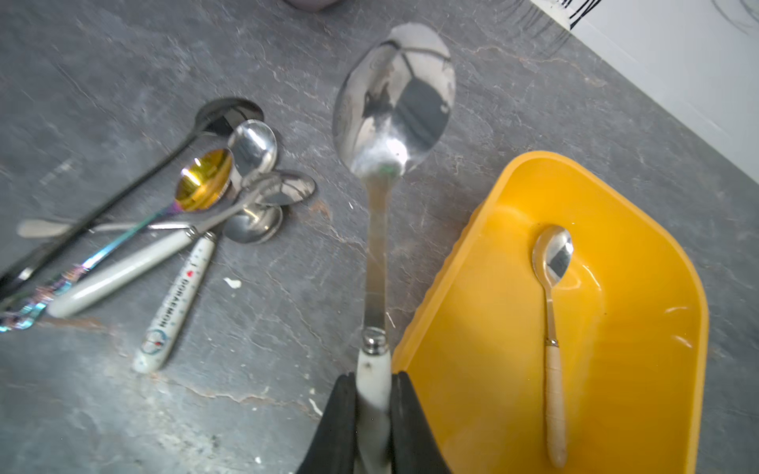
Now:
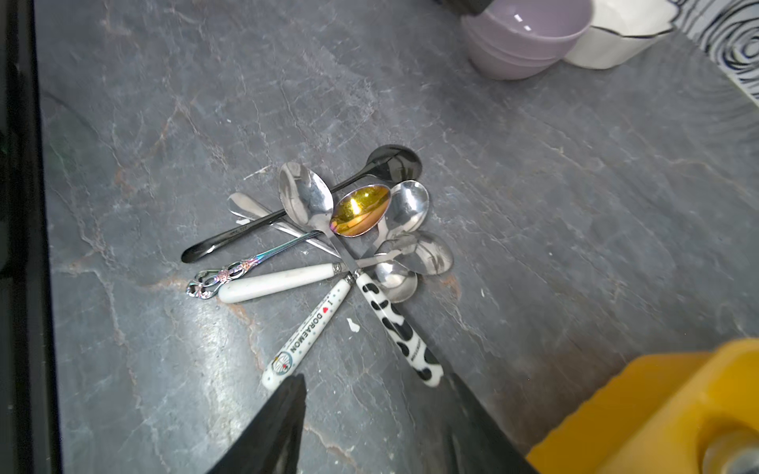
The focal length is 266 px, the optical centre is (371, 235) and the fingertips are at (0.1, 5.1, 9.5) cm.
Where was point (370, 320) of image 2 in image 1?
[249, 271]
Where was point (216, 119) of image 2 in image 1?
out of view
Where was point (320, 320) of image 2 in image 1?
[186, 285]
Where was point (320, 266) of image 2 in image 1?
[171, 236]
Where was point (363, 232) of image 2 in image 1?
[213, 200]
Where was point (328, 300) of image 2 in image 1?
[191, 263]
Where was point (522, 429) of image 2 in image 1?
[411, 299]
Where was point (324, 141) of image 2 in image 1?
[139, 113]
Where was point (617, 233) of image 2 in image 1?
[448, 120]
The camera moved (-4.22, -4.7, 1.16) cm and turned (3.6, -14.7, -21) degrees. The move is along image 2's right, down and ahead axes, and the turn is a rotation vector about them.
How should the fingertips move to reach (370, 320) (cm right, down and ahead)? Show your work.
Same point in image 1: (249, 271)
Lens distortion: small
With the camera's turn undone = (249, 271) rotated by (-3.6, 14.7, 21) degrees = (315, 253)
Parallax in y = 253 - 320 = -67 px
Pixels from centre = 253 - 235 = 18 px
Depth = (focal length * move down - pixels from centre * move ahead) / parallax = (266 * (-4.7) - 18 * 1.16) / (-67) = (-1250.2 - 20.88) / (-67) = -1271.08 / (-67) = 19.0 cm
Right of the camera ~ -0.1 cm
Down from the camera ~ 5.6 cm
From the fingertips = (right, down, depth) - fingertips = (-0.1, 5.6, 19.0) - (0.1, 5.1, 9.5) = (-0.2, 0.5, 9.5) cm
Is that point where the fingertips would close? no
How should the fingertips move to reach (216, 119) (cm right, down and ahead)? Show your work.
Same point in image 1: out of view, so can't triangulate
Depth ~ 24.6 cm
Right of the camera ~ -14.4 cm
Down from the camera ~ -10.1 cm
From the fingertips = (right, down, depth) - fingertips = (-14.4, -10.1, 24.6) - (0.1, 5.1, 9.5) = (-14.5, -15.2, 15.1) cm
Is that point where the fingertips would close? no
